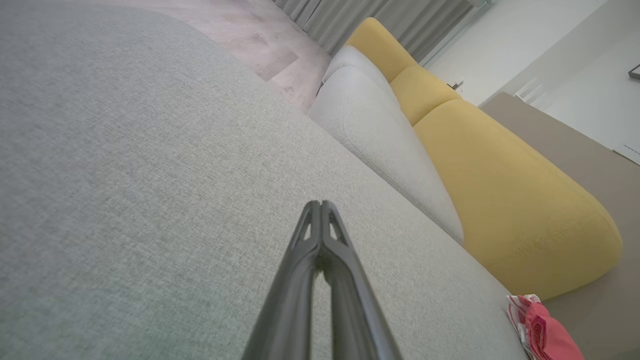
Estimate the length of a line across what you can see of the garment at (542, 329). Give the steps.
Real size ≈ 6.7 cm
Edges: (521, 343), (557, 320)
Size in the image = √((557 − 521)² + (343 − 320)²) = 43 px
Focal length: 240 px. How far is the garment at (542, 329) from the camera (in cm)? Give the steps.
Depth = focal length × real size / size in the image = 240 × 6.7 / 43 = 37.4 cm
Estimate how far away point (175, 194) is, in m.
0.152
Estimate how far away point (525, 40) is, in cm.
168.6
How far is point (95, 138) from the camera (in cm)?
14.1
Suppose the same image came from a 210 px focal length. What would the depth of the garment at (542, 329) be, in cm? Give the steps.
Depth = focal length × real size / size in the image = 210 × 6.7 / 43 = 32.7 cm
